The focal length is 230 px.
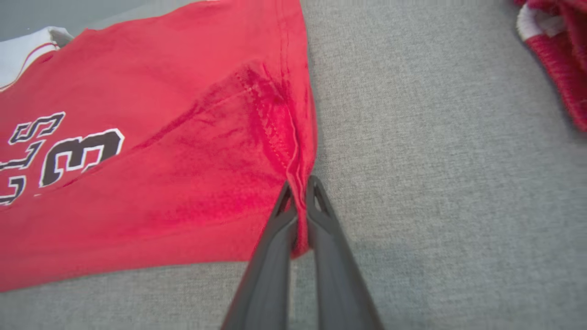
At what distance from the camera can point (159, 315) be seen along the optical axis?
0.122 metres

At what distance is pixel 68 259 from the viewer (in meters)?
0.141

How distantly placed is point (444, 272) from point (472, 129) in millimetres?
79

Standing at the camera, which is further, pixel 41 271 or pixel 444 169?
pixel 41 271

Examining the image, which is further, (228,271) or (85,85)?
(85,85)

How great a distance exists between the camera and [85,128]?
177mm

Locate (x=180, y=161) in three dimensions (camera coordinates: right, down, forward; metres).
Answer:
(-0.073, -0.001, 0.148)

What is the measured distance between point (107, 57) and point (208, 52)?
0.111 m

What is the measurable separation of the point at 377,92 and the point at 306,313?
5.24 inches

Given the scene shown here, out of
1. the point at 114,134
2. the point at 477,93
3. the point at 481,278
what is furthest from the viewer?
the point at 114,134

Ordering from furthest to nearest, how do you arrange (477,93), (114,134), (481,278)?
(114,134)
(477,93)
(481,278)

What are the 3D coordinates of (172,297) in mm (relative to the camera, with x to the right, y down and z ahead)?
(-66, 75, 123)

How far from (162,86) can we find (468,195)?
0.711 ft

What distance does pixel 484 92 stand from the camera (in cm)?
13.1

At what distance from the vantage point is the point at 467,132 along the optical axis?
125 millimetres

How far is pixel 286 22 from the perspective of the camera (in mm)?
167

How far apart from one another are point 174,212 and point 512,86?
0.217 meters

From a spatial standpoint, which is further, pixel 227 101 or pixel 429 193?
pixel 227 101

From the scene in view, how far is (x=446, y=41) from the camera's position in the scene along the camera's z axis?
149mm

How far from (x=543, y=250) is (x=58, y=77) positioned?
15.46 inches

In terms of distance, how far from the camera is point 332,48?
164 millimetres

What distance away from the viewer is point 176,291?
0.124 meters

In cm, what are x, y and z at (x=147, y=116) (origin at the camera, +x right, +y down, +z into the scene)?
(-10.7, -3.4, 16.6)
